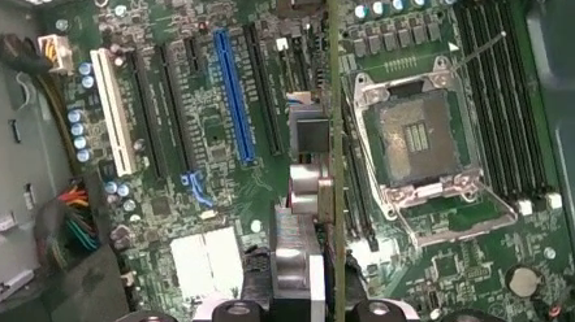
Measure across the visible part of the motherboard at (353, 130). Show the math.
Real size ≈ 30.6 cm
Edges: (103, 188), (538, 89)
Size in the image = √((538 − 103)² + (188 − 89)²) = 446 px
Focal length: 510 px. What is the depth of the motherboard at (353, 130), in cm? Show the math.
Distance from the camera = focal length × real size / size in the image = 510 × 30.6 / 446 = 35.0 cm
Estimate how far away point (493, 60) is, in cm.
34.9
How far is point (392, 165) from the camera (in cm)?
35.1
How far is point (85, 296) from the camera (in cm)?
27.7
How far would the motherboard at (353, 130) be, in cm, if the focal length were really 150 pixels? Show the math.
Distance from the camera = focal length × real size / size in the image = 150 × 30.6 / 446 = 10.3 cm
